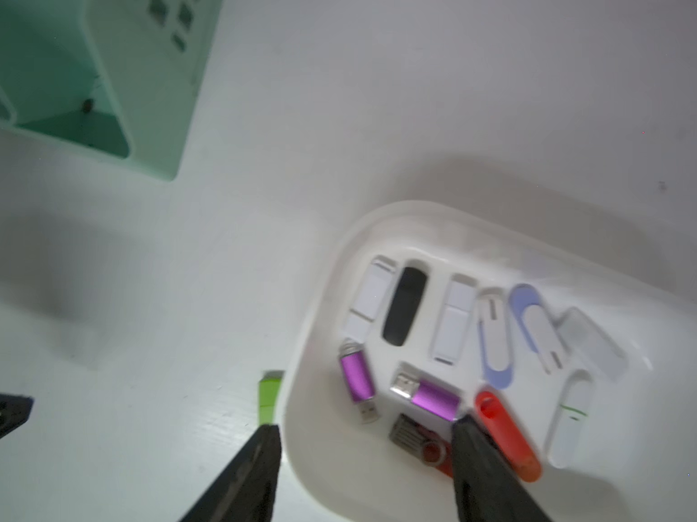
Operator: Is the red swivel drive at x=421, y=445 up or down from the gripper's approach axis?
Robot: down
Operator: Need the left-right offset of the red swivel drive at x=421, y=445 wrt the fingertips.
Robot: right: 4 cm
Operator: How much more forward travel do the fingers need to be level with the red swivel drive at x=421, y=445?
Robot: roughly 8 cm
